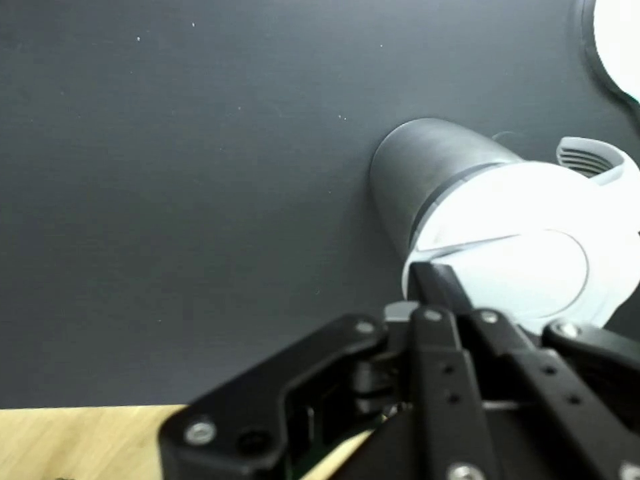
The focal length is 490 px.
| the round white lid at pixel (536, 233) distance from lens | 0.181m |
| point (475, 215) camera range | 0.184m |
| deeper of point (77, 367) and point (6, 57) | Point (77, 367) |
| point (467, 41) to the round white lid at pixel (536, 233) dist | 0.257m |
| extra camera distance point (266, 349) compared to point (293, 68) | 0.076m |
